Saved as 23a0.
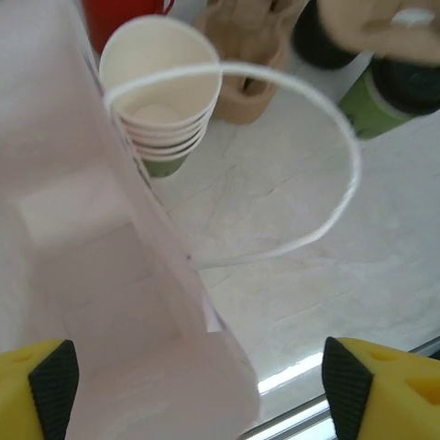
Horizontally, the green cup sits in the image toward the right.
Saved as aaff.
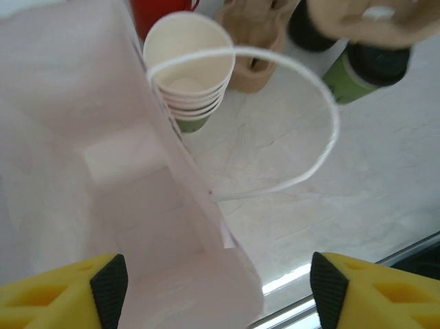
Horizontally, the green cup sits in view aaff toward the right.
